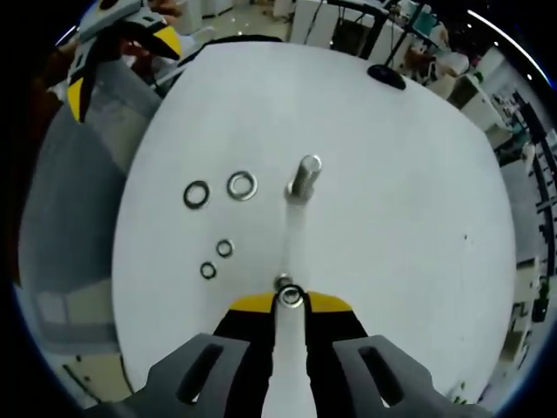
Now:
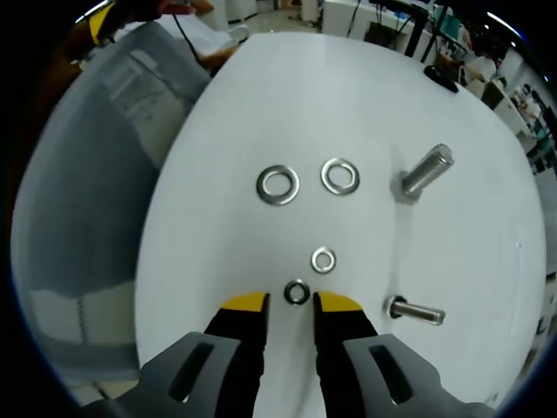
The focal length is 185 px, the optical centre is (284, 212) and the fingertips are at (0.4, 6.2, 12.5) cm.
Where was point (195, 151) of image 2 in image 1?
[146, 169]
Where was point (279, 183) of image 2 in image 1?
[199, 193]
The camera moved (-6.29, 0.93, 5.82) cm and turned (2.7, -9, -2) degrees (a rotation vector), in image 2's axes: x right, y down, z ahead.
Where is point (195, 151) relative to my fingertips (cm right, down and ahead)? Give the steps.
In image 1: (146, 169)
Lens distortion: too large to triangulate
Estimated depth: about 17.0 cm
Right of the camera: about -9.4 cm
Down from the camera: about -6.4 cm
From the fingertips = (right, down, depth) - fingertips = (-9.4, -6.4, 17.0) - (0.4, 6.2, 12.5) = (-9.8, -12.6, 4.5) cm
If I closed now, would that point be between the fingertips? no
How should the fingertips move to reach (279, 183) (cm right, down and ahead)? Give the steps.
In image 1: (199, 193)
Lens distortion: too large to triangulate
Estimated depth: about 15.4 cm
Right of the camera = (x - centre x) * depth / focal length = (279 - 284) * 15.4 / 185 = -0.4 cm
Down from the camera = (y - centre y) * depth / focal length = (183 - 212) * 15.4 / 185 = -2.4 cm
From the fingertips = (right, down, depth) - fingertips = (-0.4, -2.4, 15.4) - (0.4, 6.2, 12.5) = (-0.8, -8.6, 2.9) cm
If I closed now, would that point be between the fingertips? no
